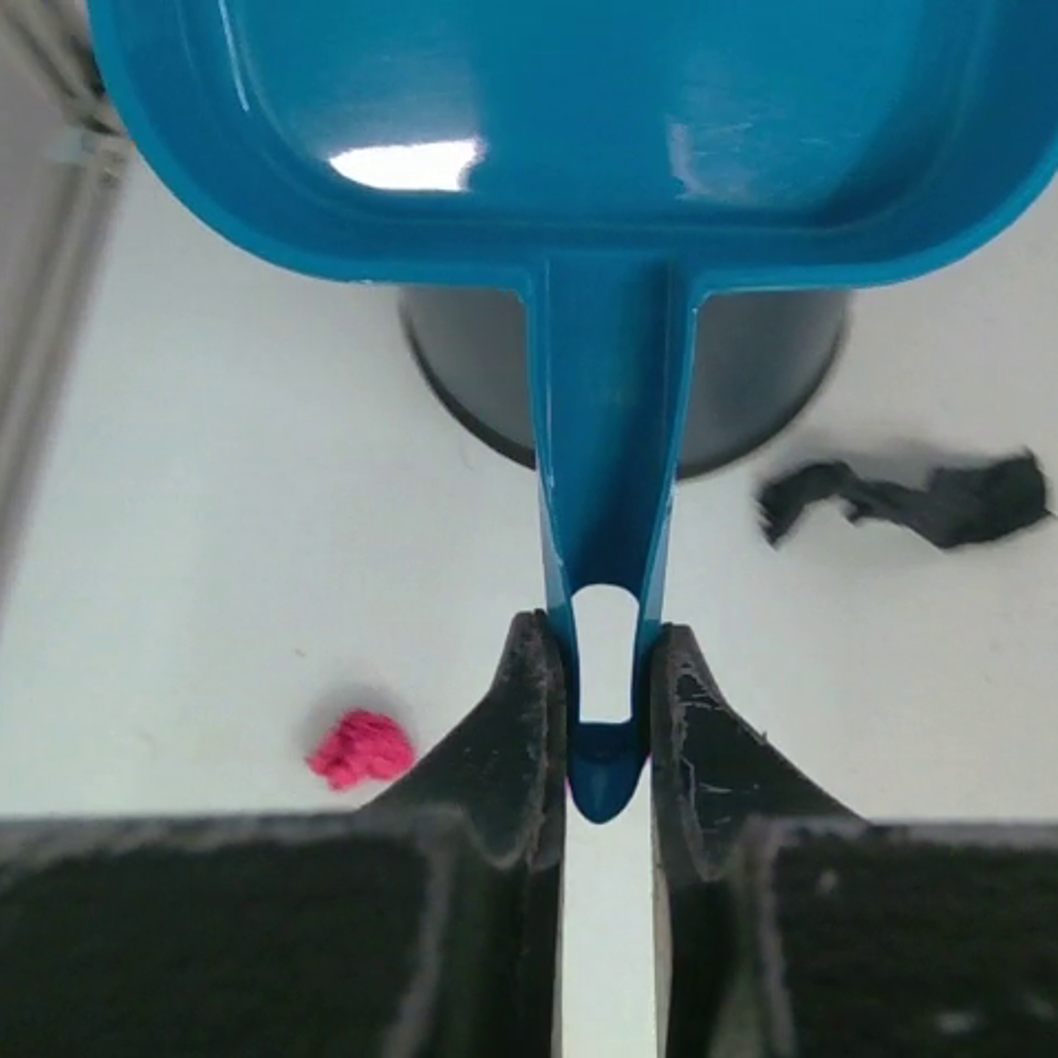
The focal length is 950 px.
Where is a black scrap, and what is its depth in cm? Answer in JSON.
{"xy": [977, 505], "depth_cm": 45.2}
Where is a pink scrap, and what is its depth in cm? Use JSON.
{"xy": [366, 750], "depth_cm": 40.5}
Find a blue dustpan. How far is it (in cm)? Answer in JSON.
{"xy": [620, 155], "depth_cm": 12.9}
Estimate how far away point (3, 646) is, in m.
0.434
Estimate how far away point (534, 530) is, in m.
0.457
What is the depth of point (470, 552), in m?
0.453
